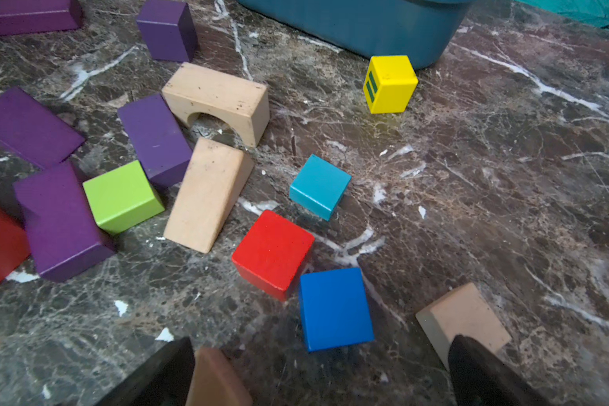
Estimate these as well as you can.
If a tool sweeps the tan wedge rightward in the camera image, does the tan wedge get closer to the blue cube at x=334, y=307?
Yes.
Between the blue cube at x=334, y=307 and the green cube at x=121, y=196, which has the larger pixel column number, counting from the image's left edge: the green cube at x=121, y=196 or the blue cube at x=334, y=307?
The blue cube.
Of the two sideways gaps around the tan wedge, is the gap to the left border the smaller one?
Yes.
